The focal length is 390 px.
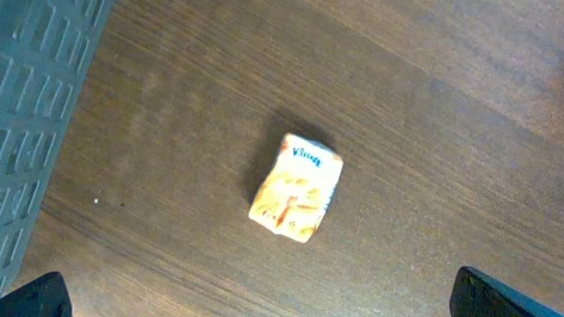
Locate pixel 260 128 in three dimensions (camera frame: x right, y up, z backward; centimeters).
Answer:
(-1.9, 2.6, -33.1)

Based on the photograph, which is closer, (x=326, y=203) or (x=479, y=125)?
(x=326, y=203)

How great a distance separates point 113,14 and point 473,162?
33.9 centimetres

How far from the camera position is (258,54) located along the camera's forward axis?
0.330 meters

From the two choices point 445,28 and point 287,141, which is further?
point 445,28

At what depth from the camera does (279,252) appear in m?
0.333

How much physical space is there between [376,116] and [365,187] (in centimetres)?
6.3

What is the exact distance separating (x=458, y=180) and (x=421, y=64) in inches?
4.28

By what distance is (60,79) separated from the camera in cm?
24.6

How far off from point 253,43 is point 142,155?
0.133 meters

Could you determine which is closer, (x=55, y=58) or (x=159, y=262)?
(x=55, y=58)

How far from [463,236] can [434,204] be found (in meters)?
0.040

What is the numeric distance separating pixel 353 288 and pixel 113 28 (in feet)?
0.993

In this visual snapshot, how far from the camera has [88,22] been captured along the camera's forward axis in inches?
10.40

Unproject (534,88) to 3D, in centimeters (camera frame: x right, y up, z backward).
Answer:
(23.2, 6.4, -36.3)

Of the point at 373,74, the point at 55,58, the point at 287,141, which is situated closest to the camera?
the point at 55,58

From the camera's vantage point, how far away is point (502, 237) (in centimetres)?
36.0

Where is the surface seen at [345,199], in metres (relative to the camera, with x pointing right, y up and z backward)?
(0.054, -0.036, -0.340)

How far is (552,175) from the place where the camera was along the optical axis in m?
0.366

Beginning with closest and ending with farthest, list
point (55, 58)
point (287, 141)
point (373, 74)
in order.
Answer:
point (55, 58) → point (287, 141) → point (373, 74)

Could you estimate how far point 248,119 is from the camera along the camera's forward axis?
1.080ft

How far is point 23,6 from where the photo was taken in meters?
0.175

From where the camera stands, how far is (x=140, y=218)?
0.318 m
